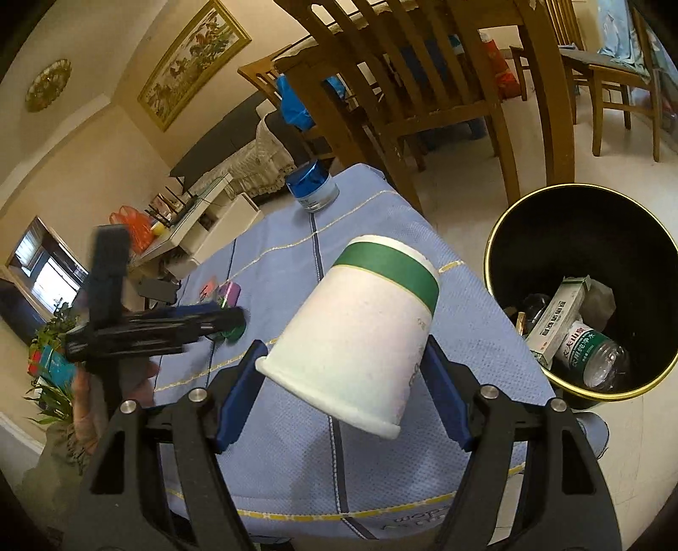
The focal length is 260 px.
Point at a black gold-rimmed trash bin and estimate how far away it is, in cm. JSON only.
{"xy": [563, 230], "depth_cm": 23.9}
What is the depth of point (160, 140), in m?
2.619
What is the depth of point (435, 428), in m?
0.125
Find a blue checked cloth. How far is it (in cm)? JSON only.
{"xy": [300, 471], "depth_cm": 14.0}
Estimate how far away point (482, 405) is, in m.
0.065
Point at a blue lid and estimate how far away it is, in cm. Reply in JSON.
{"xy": [312, 175], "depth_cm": 34.7}
